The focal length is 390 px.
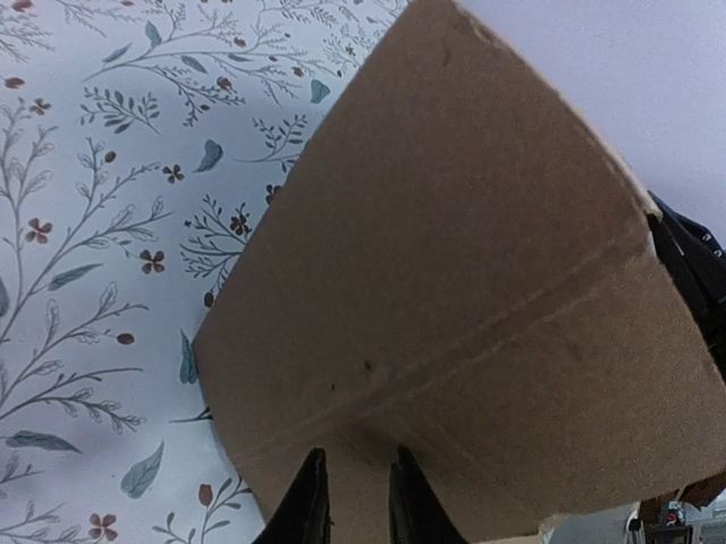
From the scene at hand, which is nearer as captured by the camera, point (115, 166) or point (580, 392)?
point (580, 392)

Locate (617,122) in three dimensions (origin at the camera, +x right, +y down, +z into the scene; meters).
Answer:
(0.456, -0.253, 0.548)

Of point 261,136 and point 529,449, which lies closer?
point 529,449

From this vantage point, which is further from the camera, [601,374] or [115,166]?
[115,166]

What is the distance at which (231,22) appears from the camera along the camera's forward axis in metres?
0.265

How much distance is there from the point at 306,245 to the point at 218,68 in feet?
0.709

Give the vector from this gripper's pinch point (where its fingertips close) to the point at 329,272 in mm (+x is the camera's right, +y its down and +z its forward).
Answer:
(-8, -51, 3)

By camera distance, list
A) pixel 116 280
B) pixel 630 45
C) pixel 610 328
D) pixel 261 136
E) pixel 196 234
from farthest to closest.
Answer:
pixel 630 45, pixel 261 136, pixel 196 234, pixel 116 280, pixel 610 328

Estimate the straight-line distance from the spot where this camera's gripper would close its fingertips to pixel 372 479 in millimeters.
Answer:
14

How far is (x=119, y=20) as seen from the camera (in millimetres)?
196

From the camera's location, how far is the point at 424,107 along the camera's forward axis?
0.070 meters

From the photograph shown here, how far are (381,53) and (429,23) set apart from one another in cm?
1.3

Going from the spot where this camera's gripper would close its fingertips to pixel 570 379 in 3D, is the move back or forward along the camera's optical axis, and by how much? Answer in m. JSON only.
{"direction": "back", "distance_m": 0.032}

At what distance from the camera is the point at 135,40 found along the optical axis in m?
0.201

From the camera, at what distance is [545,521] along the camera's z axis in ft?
0.250

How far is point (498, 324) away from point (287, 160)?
223 mm

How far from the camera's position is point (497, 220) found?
63 millimetres

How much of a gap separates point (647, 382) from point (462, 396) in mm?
37

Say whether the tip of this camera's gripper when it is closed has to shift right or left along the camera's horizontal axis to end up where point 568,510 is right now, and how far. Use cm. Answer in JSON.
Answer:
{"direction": "right", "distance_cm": 5.0}

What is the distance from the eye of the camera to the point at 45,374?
0.417ft

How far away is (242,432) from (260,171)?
161 millimetres

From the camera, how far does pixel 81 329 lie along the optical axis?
14.4 centimetres

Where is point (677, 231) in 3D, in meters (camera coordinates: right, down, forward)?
(0.180, -0.019, 0.167)

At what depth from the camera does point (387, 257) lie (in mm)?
81

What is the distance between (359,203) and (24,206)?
6.77 inches

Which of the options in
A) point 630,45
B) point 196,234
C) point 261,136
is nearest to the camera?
point 196,234

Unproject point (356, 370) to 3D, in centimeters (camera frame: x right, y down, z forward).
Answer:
(-0.1, 2.5, 9.2)
